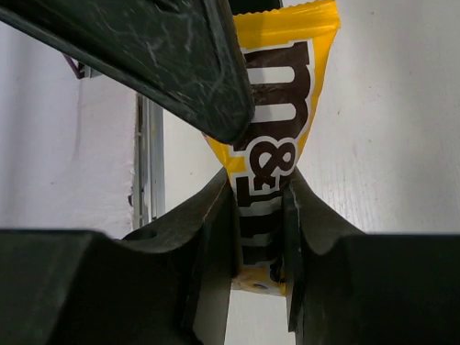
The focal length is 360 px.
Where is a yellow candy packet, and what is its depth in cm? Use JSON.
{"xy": [286, 42], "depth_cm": 11.1}
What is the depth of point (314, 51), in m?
0.11
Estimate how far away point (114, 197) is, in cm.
41.6
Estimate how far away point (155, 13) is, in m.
0.09
